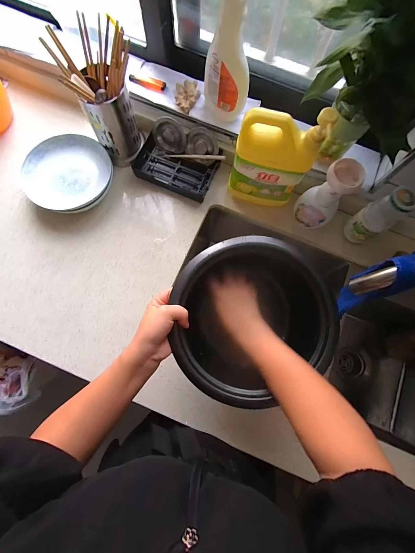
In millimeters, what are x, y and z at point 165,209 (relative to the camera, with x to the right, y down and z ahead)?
(-101, -163, 623)

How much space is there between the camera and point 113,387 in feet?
1.108

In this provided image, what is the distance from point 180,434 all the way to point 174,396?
0.245 ft

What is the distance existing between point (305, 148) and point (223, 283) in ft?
0.889

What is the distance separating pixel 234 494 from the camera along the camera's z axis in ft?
0.822

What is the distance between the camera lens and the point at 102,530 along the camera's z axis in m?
0.204

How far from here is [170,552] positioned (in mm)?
196

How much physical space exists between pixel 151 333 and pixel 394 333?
28.35 inches

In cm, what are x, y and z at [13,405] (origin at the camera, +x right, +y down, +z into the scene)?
(-45.1, 30.1, 60.1)

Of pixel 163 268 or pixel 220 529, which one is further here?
pixel 163 268

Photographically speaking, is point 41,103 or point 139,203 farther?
point 41,103

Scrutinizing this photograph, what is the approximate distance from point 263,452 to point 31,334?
530mm

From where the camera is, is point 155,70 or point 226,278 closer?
point 226,278

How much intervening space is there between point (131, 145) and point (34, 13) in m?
0.416

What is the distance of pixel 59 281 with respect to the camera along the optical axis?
57.5 centimetres

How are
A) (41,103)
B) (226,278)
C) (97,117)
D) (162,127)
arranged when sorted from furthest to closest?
(41,103)
(162,127)
(97,117)
(226,278)

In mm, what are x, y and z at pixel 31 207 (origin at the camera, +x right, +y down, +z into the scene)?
(-409, -160, 599)

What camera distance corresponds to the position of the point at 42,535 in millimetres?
197

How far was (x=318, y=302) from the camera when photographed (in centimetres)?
38.0

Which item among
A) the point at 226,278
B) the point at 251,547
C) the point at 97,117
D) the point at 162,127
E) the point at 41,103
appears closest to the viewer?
the point at 251,547

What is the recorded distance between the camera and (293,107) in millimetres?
657

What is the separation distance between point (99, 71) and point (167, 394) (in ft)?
2.171

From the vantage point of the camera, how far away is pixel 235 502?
241mm
